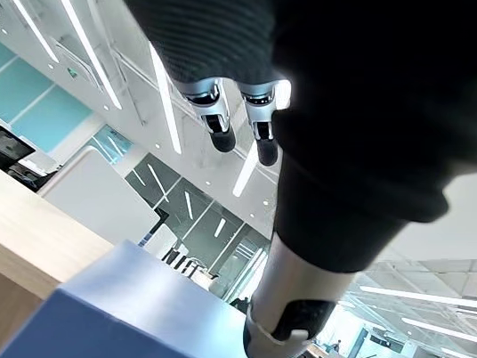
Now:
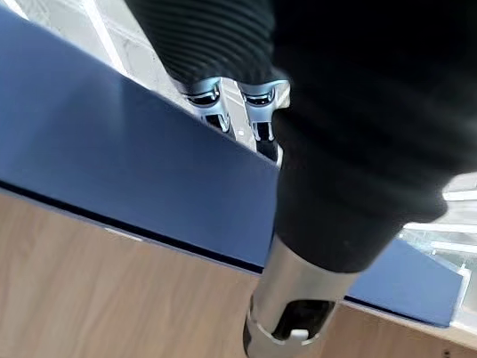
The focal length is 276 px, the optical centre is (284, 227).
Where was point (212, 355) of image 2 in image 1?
out of view
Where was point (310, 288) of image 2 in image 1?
on the gripper
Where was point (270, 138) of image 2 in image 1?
on the gripper
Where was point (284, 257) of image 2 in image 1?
on the gripper
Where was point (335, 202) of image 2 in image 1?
on the gripper
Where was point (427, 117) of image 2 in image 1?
on the gripper
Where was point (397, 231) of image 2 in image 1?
on the gripper
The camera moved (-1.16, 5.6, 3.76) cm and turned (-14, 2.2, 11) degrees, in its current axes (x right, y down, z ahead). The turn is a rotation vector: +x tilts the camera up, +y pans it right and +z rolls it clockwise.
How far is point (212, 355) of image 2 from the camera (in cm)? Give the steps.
In image 1: out of view, so can't triangulate
Depth by eye ≈ 53.9 cm
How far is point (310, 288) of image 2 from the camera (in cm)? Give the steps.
In image 1: it moves with the camera, so can't triangulate
Depth by eye ≈ 8.6 cm
